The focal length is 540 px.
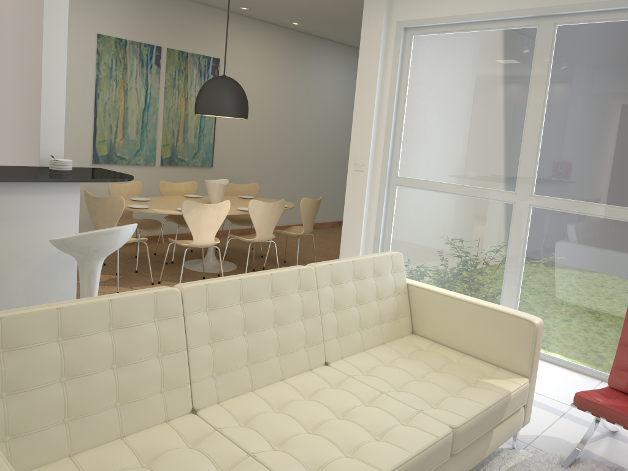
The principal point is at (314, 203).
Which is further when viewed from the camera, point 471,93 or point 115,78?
point 115,78

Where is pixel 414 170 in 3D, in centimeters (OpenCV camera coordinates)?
(93, -31, 505)

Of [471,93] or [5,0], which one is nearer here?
[5,0]

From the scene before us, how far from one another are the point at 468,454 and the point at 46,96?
3310mm

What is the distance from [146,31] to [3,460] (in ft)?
20.3

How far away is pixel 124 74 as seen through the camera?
6.55 meters

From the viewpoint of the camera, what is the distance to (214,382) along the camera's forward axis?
2.25 m

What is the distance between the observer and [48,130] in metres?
3.68

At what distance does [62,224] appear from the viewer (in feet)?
10.5

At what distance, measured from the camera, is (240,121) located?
312 inches

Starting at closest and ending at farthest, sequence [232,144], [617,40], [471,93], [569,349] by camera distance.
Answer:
[617,40] < [569,349] < [471,93] < [232,144]

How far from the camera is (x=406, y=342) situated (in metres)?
3.13

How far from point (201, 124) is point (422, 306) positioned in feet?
16.5

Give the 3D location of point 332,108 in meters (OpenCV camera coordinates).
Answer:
(0.31, -1.63, 9.31)

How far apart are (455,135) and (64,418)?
3820 mm

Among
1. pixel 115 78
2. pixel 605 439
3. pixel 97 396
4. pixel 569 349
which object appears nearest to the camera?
pixel 97 396

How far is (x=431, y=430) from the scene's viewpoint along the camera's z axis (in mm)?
2198

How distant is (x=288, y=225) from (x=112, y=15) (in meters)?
4.14

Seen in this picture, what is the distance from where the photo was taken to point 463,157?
4700mm

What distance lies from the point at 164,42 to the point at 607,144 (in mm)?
5250

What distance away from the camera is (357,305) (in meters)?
2.97

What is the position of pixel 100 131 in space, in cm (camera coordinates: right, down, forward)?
(-253, -85, 645)

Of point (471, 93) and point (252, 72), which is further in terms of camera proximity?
point (252, 72)
